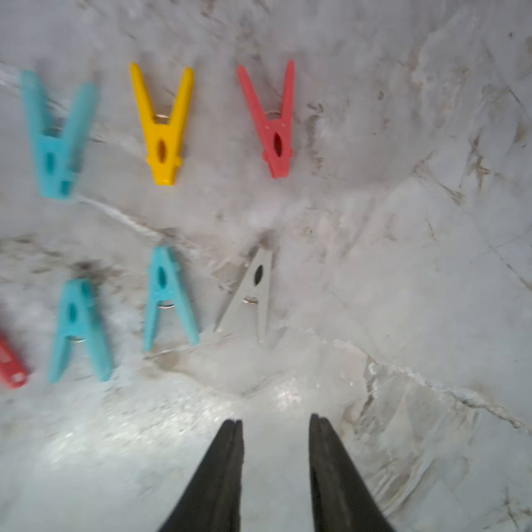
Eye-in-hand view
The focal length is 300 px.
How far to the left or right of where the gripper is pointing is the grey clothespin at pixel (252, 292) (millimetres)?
left 16
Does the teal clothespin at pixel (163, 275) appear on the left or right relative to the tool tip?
left
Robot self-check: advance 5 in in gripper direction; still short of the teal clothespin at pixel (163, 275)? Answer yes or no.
no
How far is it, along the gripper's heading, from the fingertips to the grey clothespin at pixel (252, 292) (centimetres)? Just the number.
8.9
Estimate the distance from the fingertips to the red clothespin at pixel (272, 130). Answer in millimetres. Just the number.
132
